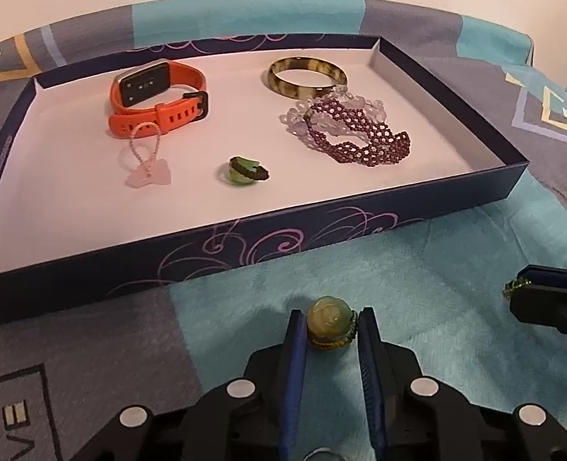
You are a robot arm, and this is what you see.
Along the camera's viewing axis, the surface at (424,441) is 6cm out.
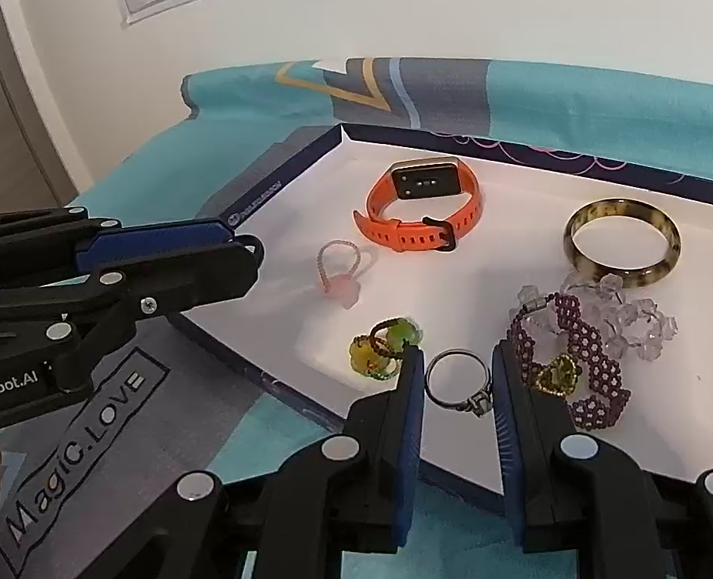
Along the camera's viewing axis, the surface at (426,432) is 18cm out.
